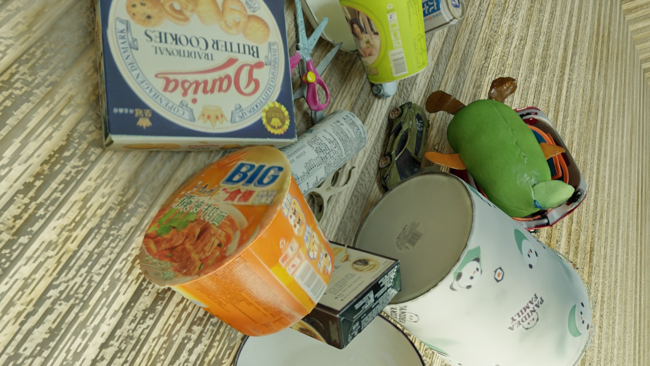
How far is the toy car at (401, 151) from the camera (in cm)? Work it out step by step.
Edges: (408, 101), (391, 188)
Actual size: about 13.4 cm
Size in pixels = sqrt((408 - 391)^2 + (188 - 101)^2) = 89 px
Focal length: about 470 px
Depth = focal length * actual size / size in pixels = 470 * 13.4 / 89 = 70.8 cm
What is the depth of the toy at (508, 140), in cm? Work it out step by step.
Edges: (427, 151), (565, 151)
Actual size: about 20.4 cm
Size in pixels = 565 - 427 = 138 px
Depth = focal length * actual size / size in pixels = 470 * 20.4 / 138 = 69.5 cm
